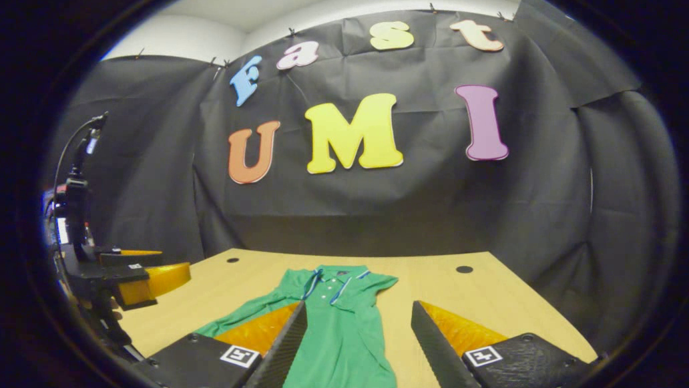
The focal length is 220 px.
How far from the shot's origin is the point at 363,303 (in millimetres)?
406

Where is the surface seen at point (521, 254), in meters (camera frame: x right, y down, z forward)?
(0.606, 0.219, 0.516)

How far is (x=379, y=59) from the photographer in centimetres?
72.4

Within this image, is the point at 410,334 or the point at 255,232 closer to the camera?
the point at 410,334

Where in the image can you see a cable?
[63,154]

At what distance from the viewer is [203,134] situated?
92.8 cm

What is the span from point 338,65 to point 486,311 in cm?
108.7

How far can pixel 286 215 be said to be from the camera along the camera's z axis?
79.5 cm

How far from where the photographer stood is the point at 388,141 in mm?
693

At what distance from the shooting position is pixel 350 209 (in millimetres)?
725

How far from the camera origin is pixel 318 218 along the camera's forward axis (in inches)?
29.89

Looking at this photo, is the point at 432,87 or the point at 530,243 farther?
the point at 432,87

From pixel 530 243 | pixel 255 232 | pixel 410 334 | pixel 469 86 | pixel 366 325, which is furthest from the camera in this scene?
pixel 255 232

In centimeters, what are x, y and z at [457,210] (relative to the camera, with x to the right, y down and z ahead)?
(36.5, 5.6, 62.1)

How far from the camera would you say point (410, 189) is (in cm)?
65.5

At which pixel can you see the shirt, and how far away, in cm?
(341, 359), 24.5 cm

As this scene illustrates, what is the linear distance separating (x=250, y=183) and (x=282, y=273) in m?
0.461

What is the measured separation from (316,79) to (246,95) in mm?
414

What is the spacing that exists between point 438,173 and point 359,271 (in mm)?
419

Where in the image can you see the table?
(465, 299)
